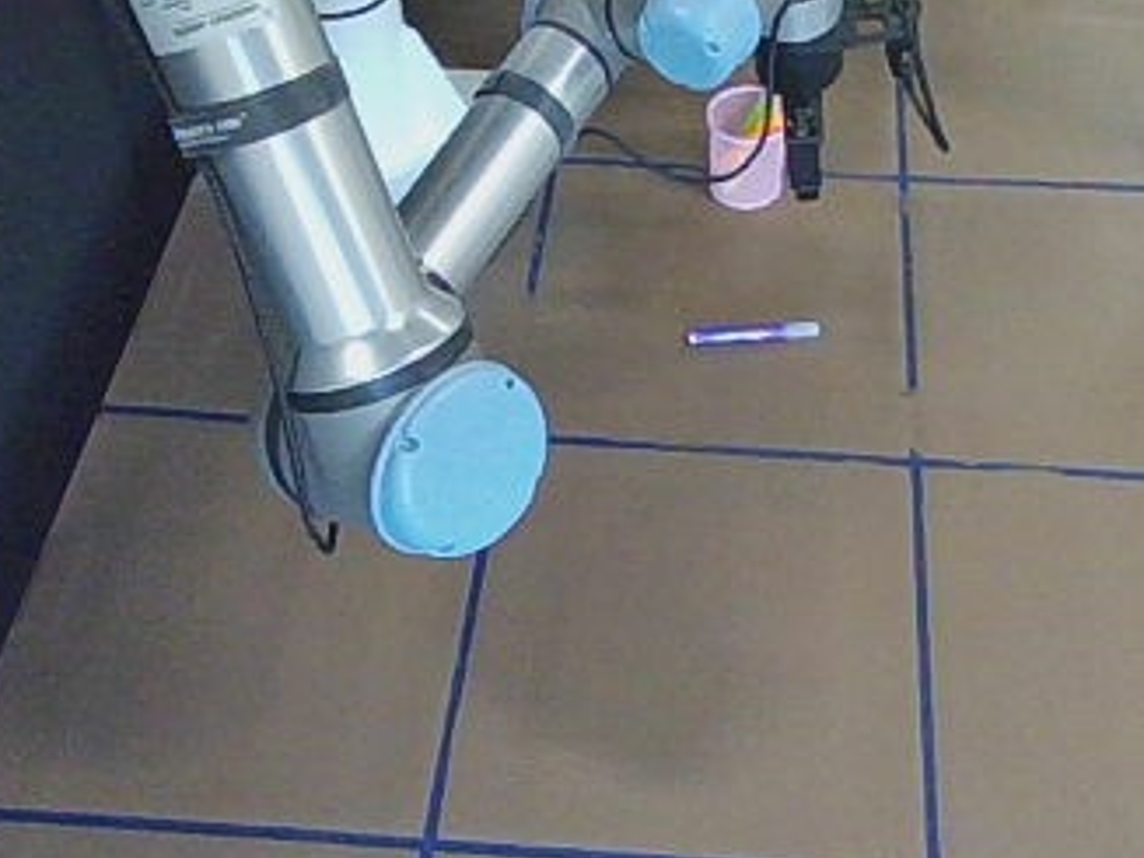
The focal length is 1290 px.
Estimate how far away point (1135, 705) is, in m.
1.09
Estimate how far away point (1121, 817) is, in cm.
103.8
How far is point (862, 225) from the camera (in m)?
1.42
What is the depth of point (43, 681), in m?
1.10
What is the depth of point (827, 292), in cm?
136.6
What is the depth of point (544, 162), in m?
0.95
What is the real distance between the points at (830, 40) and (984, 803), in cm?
62.0
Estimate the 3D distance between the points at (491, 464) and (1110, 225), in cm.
93.8
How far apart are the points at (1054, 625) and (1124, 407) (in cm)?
26.7
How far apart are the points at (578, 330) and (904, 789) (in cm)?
57.1
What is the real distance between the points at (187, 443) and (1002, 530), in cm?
78.1
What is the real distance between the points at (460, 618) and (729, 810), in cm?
29.3
